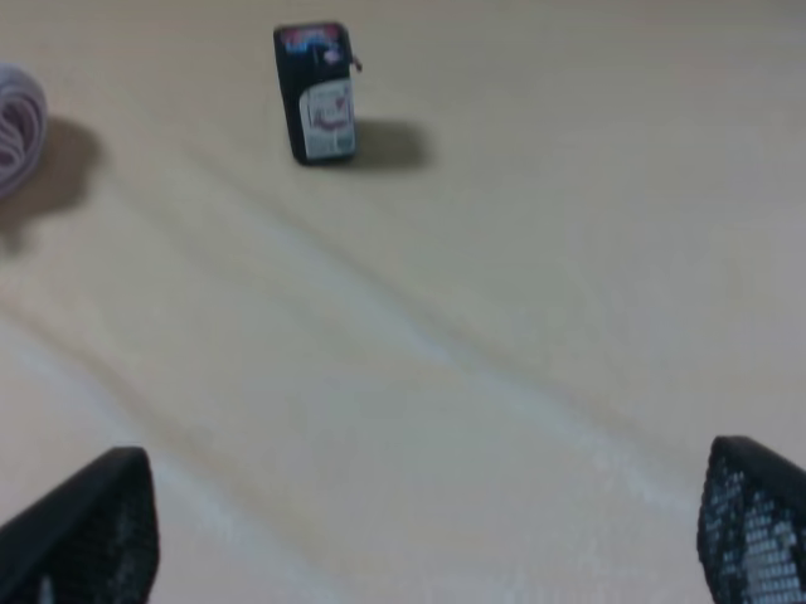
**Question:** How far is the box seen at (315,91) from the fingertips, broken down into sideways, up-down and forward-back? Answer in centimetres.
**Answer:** 4 to the left, 1 up, 37 forward

